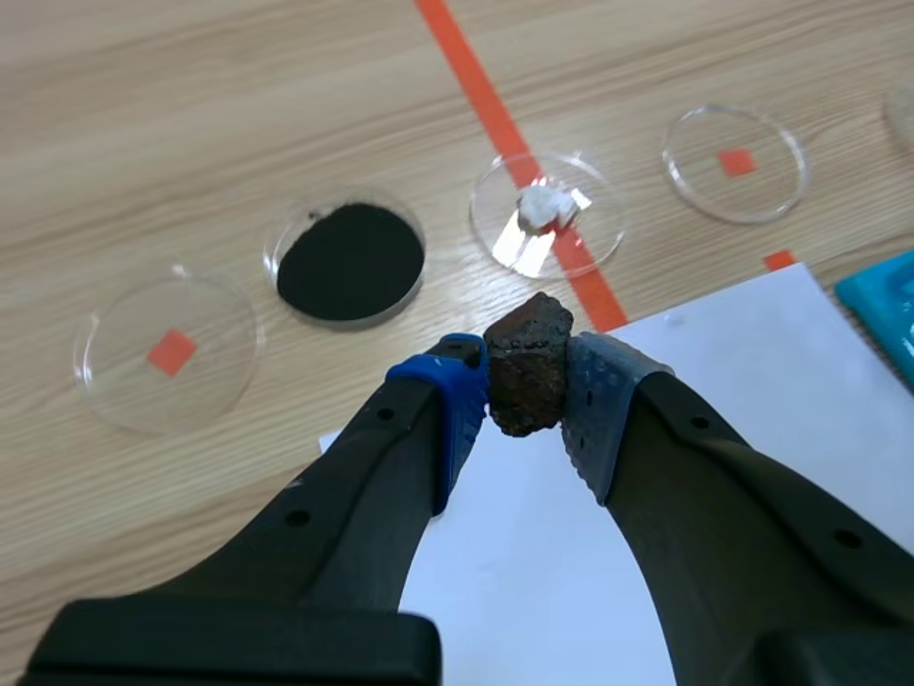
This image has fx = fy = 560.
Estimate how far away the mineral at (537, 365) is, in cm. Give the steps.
Real size: about 2.0 cm
Edge pixels: (489, 365), (567, 365)
Size in pixels = 567 - 489 = 78 px
Distance from the camera = focal length * real size / size in pixels = 560 * 2.0 / 78 = 14.4 cm
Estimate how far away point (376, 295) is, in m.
0.305
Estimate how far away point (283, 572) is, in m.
0.069
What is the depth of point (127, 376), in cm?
28.6
